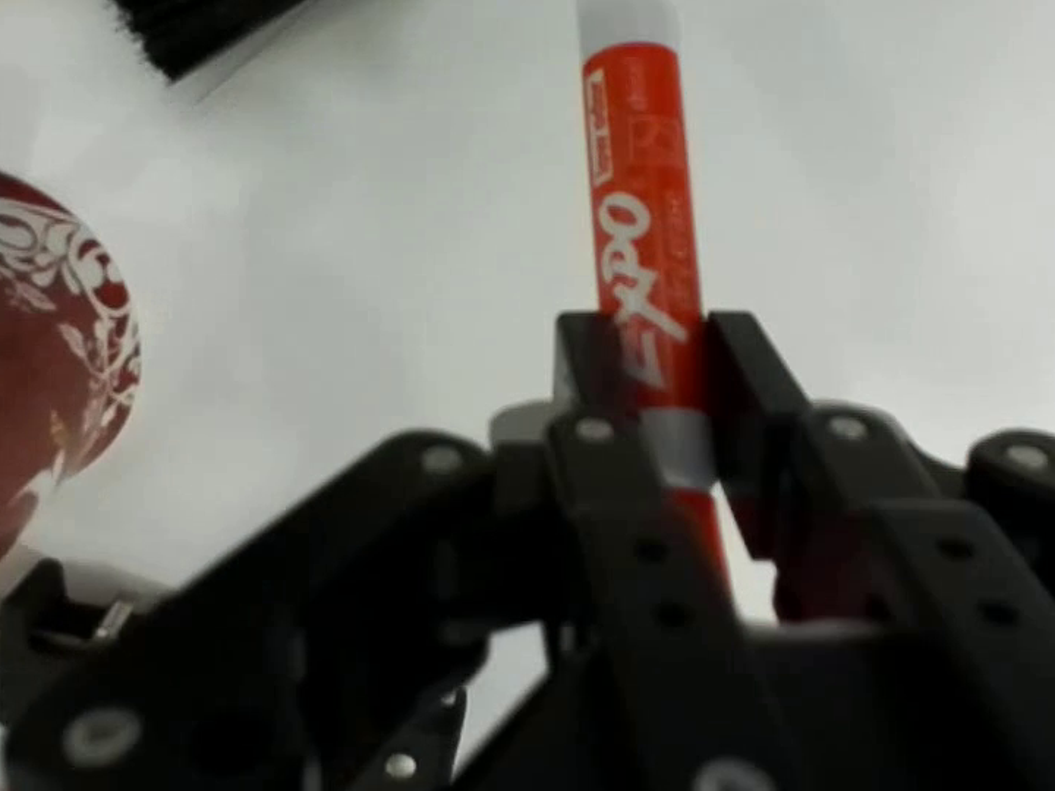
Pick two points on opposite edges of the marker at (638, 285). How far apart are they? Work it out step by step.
Real size ~ 1.6 cm
Edge pixels: (597, 290), (699, 280)
Apparent size = sqrt((699 - 597)**2 + (290 - 280)**2) = 102 px
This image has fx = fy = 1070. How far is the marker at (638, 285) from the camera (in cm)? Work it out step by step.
Depth = focal length * real size / apparent size = 1070 * 1.6 / 102 = 16.8 cm
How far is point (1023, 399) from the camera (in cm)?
26.2
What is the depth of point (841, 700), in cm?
8.8
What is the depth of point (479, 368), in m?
0.269
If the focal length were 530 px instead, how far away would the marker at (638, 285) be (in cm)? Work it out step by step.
Depth = focal length * real size / apparent size = 530 * 1.6 / 102 = 8.3 cm
